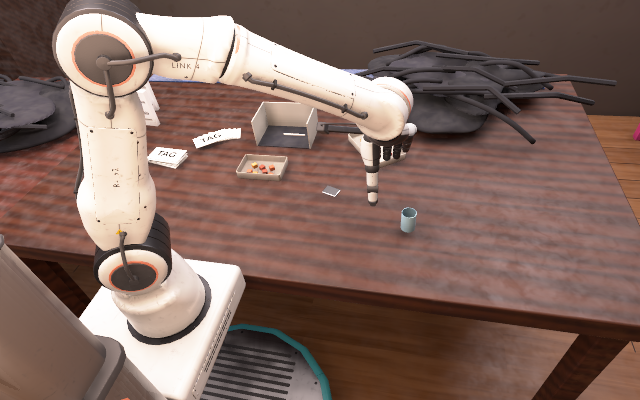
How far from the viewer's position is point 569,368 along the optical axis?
3.283 ft

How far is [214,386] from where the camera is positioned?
1.211m

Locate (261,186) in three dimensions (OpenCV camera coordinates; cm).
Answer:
(-17.2, -4.0, 116.5)

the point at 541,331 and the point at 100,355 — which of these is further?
the point at 541,331

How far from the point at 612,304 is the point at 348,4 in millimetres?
2097

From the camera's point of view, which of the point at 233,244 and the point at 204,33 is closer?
the point at 204,33

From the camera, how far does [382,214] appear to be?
1.039 m

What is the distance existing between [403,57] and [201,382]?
47.35 inches

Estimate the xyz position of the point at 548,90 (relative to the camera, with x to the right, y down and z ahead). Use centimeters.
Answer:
(80.8, -38.7, 140.2)

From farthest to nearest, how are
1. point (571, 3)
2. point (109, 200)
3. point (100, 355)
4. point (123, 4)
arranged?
point (571, 3), point (109, 200), point (100, 355), point (123, 4)

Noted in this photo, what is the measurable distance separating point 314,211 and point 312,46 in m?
1.808

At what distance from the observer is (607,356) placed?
906mm

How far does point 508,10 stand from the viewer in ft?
7.161

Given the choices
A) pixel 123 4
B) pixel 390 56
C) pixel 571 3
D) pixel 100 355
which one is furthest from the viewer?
pixel 571 3

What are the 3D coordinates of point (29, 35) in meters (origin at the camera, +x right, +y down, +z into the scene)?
(-1.454, -0.823, 1.985)

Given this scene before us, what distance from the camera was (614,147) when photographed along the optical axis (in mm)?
2245

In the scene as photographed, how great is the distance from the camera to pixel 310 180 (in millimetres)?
1165

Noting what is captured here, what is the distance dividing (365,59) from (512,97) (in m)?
1.584

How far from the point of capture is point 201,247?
1013mm

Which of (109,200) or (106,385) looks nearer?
(106,385)

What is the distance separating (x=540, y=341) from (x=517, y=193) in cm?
76.1

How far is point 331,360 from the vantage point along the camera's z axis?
1.504m

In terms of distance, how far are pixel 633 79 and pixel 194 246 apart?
2615 millimetres
